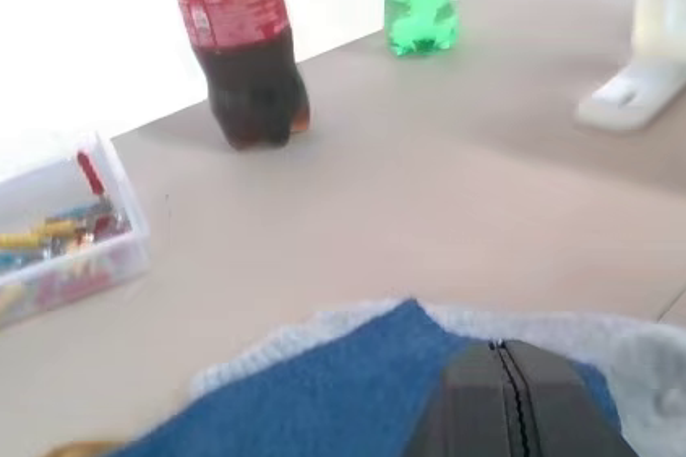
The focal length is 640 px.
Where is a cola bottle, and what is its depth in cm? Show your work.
Pixel: (240, 42)
Endpoints: (197, 57), (291, 34)
Size in the image = sqrt((291 - 197)^2 + (57 - 34)^2) = 97 px
Actual size: about 5.9 cm
Depth = focal length * actual size / size in the image = 640 * 5.9 / 97 = 38.9 cm
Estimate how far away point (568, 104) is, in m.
0.429
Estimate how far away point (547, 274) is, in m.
0.283
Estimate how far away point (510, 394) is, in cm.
7.7
